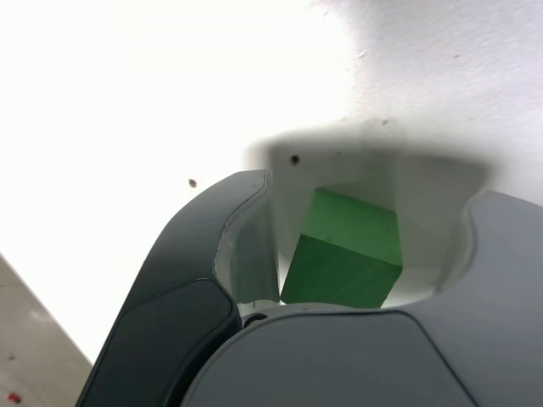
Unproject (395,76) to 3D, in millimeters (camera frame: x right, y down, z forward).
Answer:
(48, -48, 125)

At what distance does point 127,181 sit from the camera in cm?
18.6

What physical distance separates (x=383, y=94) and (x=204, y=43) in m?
0.076

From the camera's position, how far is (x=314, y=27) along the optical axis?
0.406 feet

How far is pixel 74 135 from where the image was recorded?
18.0cm

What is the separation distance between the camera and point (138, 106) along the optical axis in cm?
16.1

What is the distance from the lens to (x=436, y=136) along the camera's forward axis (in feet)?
0.432

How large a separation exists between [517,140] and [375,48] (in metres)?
0.064

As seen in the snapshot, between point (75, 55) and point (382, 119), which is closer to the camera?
point (382, 119)

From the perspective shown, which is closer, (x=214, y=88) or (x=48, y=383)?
(x=214, y=88)

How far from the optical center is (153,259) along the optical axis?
8.1 cm

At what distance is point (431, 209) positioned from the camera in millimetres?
147

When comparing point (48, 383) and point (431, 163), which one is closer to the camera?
point (431, 163)

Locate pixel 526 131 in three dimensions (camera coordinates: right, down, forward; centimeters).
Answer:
(9.6, -2.7, 12.2)

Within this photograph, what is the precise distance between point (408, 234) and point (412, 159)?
38 millimetres

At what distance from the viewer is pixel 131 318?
6.8 centimetres

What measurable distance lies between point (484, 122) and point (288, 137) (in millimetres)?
77

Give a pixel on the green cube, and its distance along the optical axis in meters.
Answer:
(353, 233), 0.132 meters
